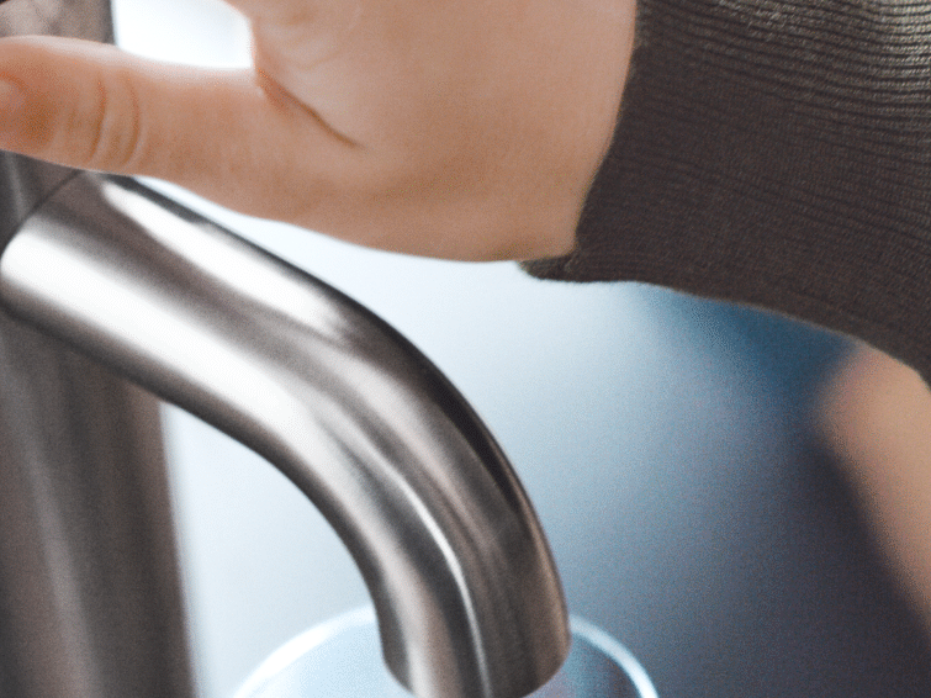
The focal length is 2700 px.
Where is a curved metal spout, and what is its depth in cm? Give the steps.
Location: (311, 423)
Edges: (57, 189), (565, 651)
Span in pixels = sqrt((565 - 57)**2 + (651 - 189)**2) = 687 px
True span ~ 10.2 cm
Depth = focal length * true span / span in pixels = 2700 * 10.2 / 687 = 40.1 cm
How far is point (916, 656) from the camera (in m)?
0.567
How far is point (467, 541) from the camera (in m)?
0.395
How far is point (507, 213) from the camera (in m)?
0.502
